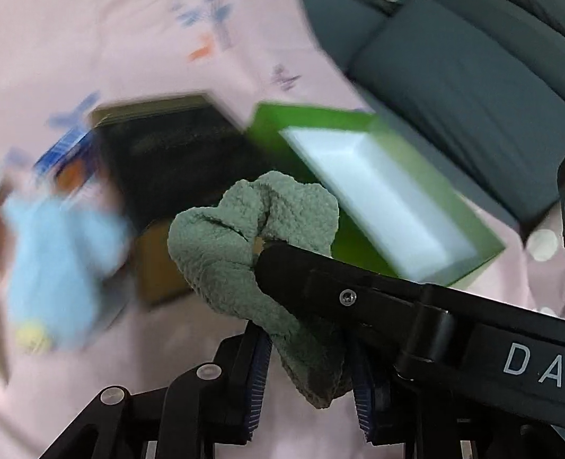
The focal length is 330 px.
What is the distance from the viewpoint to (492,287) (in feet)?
1.236

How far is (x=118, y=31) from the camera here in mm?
440

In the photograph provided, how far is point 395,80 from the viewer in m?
0.722

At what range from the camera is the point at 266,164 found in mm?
232

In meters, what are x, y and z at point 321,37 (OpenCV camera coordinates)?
(0.096, -0.506, 0.749)

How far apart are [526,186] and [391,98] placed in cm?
39.5

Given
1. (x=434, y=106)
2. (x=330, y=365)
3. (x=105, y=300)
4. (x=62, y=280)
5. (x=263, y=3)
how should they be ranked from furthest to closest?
(x=434, y=106)
(x=263, y=3)
(x=105, y=300)
(x=62, y=280)
(x=330, y=365)

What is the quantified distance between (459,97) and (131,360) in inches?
31.17

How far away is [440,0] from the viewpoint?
0.741 metres

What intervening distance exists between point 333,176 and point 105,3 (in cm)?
49.8

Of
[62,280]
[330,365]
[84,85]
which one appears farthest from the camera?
[84,85]

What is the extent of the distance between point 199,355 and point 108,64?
47.8 cm

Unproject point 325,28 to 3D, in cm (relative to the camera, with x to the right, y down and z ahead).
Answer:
(10.4, -53.2, 74.1)

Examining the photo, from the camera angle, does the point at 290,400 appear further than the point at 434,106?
No

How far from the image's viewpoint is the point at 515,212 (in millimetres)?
604

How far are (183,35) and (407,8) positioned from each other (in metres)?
0.647

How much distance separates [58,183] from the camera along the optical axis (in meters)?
0.232

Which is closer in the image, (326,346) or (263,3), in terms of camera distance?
(326,346)

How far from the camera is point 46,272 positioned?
5.36 inches

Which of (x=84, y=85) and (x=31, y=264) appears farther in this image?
(x=84, y=85)

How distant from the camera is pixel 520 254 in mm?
439

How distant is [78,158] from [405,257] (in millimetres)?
360

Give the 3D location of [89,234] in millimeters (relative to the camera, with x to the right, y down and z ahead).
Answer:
(-110, 3, 162)
